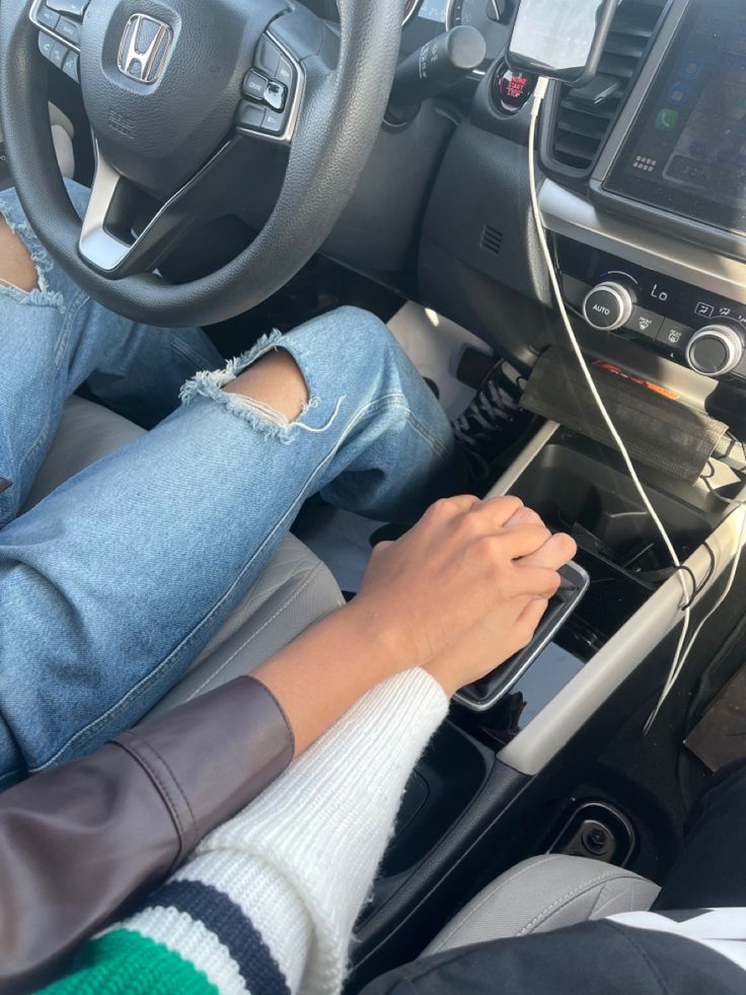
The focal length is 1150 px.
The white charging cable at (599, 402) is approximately 0.004 m in width.
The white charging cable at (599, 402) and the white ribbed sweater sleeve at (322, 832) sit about 0.439 m from each other.
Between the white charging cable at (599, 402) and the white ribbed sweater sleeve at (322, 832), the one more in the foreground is the white ribbed sweater sleeve.
